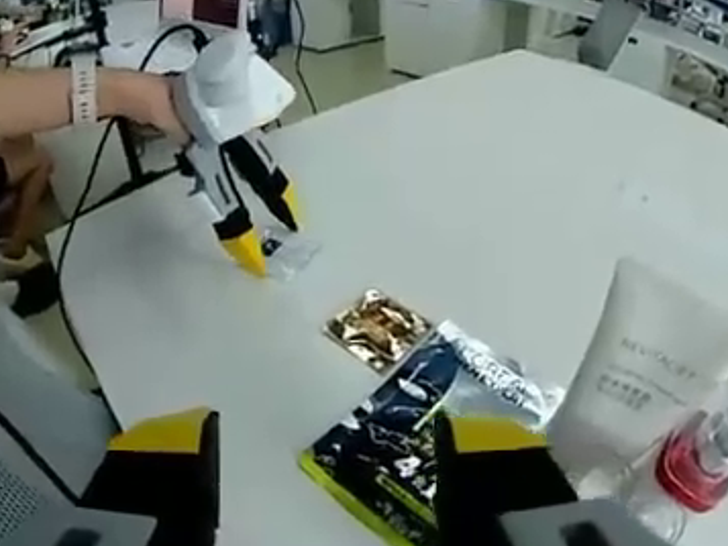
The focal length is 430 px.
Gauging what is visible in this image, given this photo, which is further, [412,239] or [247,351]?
[412,239]

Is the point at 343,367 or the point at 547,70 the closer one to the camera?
the point at 343,367

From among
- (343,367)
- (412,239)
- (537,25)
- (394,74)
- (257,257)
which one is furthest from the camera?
(394,74)

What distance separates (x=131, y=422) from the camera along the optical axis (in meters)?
0.27

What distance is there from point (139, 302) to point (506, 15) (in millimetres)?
2941

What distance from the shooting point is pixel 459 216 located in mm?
449

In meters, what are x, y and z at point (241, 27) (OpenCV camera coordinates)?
(-0.159, -0.323, 0.484)

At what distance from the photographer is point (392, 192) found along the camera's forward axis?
0.48 m

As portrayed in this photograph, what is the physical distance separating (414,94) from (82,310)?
630 mm

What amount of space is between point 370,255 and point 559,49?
3.03m

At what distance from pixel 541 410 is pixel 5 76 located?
0.48m

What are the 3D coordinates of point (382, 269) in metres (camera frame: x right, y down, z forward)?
(0.017, -0.003, 0.392)

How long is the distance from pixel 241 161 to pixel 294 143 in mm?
221

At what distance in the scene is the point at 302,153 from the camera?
554 millimetres

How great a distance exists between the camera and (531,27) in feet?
8.29

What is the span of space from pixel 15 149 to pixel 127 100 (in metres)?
1.45

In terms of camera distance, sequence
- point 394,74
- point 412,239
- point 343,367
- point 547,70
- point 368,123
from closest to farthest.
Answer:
point 343,367 < point 412,239 < point 368,123 < point 547,70 < point 394,74

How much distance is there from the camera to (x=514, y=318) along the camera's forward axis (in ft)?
1.13

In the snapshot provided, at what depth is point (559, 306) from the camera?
352 mm

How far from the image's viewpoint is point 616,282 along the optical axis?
124 millimetres

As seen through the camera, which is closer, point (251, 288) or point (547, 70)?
point (251, 288)

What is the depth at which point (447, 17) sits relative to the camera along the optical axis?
95.93 inches

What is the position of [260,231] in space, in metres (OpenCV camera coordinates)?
(-0.107, -0.042, 0.432)
